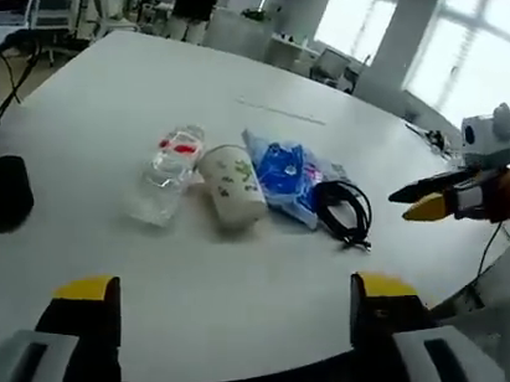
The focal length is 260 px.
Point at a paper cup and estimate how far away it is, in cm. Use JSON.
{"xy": [225, 169], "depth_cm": 29.3}
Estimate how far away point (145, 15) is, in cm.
296.1
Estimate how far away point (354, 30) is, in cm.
339.8
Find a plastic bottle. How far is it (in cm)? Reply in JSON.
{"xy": [165, 177], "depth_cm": 27.7}
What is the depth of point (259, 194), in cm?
28.1
